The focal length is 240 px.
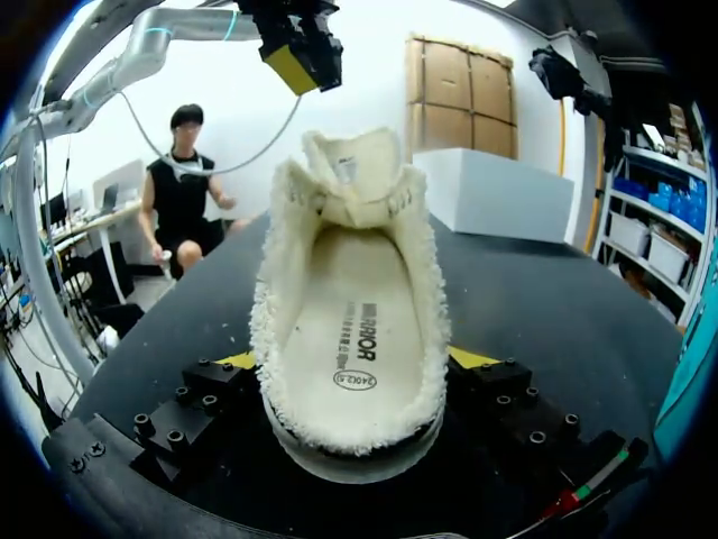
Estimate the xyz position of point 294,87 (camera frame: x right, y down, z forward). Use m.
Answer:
(-0.047, -0.131, 0.133)

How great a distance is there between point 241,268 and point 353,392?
0.20 meters

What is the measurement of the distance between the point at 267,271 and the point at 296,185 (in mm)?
54

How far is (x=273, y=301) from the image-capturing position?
0.09 metres

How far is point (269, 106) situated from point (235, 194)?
2.288 feet

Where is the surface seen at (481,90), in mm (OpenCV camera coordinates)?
(840, -1202, 1129)

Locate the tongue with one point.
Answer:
(353, 168)

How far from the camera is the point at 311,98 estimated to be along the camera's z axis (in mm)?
1260

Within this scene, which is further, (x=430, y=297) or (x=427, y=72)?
(x=427, y=72)

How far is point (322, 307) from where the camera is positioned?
0.431ft

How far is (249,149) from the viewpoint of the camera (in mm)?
1413

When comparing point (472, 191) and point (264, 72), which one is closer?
point (472, 191)

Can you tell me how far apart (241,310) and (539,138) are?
176.8cm

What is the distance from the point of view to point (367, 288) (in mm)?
147

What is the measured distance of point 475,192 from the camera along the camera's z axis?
13.70 inches

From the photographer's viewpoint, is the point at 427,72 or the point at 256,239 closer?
the point at 256,239

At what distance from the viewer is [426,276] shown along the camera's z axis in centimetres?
9.6

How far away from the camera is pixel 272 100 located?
126.2 centimetres
